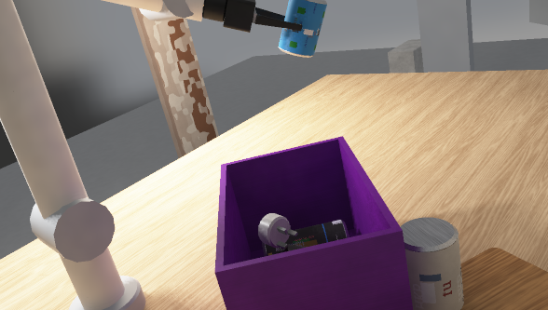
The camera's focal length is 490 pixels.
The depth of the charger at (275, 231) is 64.2cm.
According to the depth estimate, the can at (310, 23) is 95.0cm from the camera.
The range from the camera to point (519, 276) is 66.0cm.
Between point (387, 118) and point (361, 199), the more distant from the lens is point (387, 118).
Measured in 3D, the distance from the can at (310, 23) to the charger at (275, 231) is 47.2cm.
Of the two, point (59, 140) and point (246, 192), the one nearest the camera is point (59, 140).
